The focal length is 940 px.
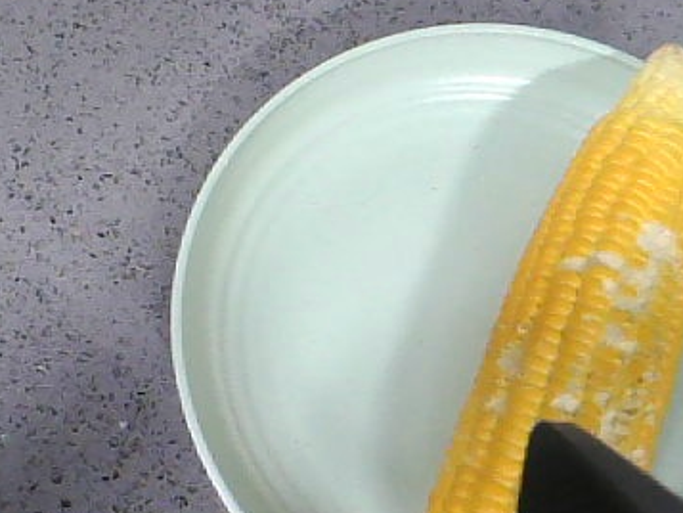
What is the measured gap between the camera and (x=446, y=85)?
0.317 meters

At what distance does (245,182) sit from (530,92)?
3.97 inches

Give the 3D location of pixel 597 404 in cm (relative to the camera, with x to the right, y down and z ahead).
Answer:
(6.0, 3.5, 23.4)

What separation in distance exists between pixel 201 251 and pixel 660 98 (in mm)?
133

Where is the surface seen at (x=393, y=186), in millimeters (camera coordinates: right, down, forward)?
(16, -23, 309)

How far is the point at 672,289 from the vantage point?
0.245 m

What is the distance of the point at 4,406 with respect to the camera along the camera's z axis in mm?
278

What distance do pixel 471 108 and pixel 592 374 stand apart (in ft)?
0.378

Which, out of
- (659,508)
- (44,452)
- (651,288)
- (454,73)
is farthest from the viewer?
(454,73)

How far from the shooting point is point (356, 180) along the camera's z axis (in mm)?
308

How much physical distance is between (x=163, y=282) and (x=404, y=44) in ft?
0.355

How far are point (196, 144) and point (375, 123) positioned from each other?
6.0 centimetres

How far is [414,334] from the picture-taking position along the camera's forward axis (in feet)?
0.966

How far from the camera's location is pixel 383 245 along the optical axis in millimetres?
303

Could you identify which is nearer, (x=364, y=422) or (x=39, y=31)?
(x=364, y=422)

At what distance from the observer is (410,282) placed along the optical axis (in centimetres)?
30.0

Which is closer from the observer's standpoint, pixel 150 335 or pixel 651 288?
pixel 651 288

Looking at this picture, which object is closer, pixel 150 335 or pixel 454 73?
pixel 150 335

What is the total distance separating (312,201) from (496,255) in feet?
0.197

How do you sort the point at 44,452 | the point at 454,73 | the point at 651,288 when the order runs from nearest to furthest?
the point at 651,288 → the point at 44,452 → the point at 454,73

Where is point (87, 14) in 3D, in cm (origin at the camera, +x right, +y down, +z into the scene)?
(-8.9, -8.6, 32.7)

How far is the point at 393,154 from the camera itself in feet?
1.025

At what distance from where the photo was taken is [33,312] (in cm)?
28.8
